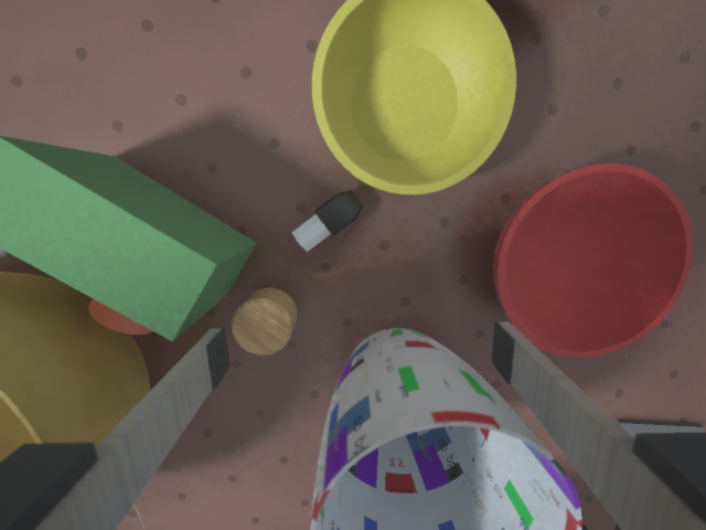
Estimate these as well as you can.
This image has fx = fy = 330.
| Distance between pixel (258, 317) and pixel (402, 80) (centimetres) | 12.5cm |
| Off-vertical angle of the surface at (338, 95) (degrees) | 43 deg |
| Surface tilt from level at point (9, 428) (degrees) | 0 deg |
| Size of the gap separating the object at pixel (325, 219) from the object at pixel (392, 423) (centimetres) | 5.3cm |
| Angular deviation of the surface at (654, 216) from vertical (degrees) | 22 deg |
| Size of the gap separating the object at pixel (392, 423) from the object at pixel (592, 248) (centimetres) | 2.7cm |
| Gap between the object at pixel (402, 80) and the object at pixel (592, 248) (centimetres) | 2.5cm |
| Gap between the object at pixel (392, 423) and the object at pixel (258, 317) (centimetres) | 2.9cm |
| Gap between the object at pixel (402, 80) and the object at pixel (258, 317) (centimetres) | 6.7cm |
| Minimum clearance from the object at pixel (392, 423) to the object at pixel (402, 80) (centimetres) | 6.3cm |
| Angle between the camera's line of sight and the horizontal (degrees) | 78 deg |
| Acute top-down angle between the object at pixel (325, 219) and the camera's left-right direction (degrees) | 37 deg |
